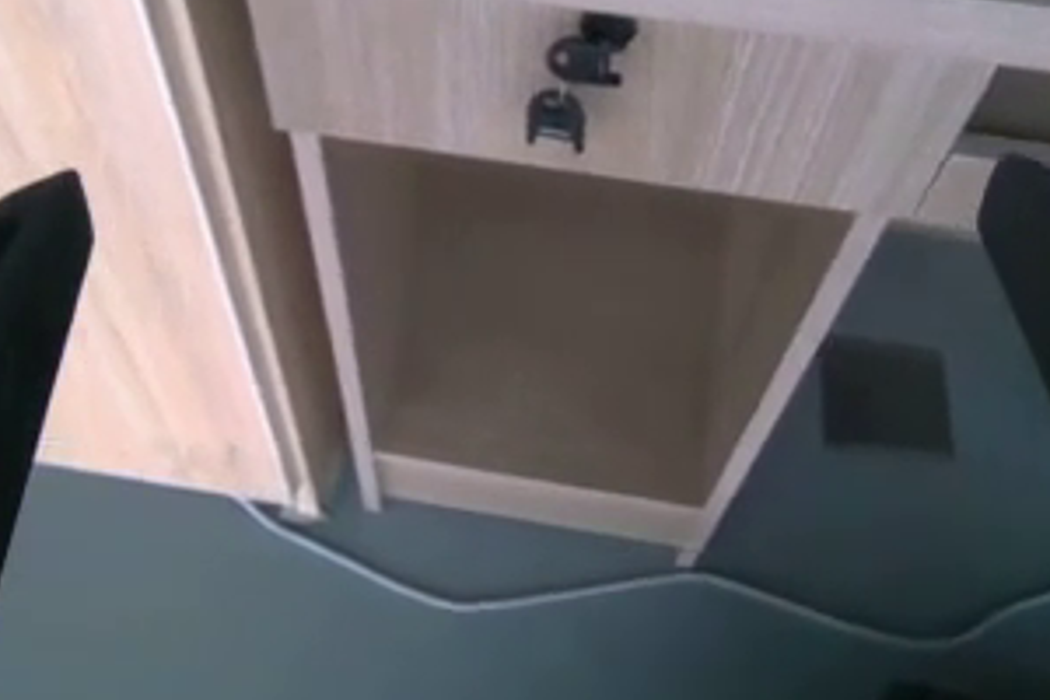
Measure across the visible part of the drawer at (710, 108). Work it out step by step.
Physical span ≈ 29.4 cm
Edges: (261, 47), (955, 142)
Apparent span = √((955 - 261)² + (142 - 47)²) = 700 px
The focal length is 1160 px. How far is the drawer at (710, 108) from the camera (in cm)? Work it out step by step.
Depth = focal length · physical span / apparent span = 1160 · 29.4 / 700 = 48.7 cm
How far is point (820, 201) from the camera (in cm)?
52.2
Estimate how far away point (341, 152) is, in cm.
63.3
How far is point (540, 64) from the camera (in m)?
0.478
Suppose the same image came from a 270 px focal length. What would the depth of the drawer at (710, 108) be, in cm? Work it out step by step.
Depth = focal length · physical span / apparent span = 270 · 29.4 / 700 = 11.3 cm
